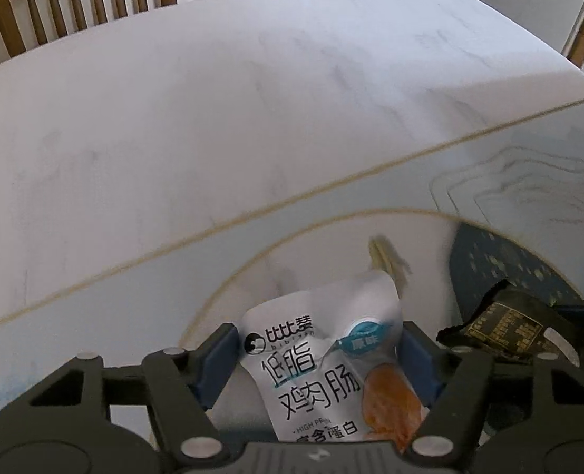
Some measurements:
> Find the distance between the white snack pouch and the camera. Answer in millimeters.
130 mm
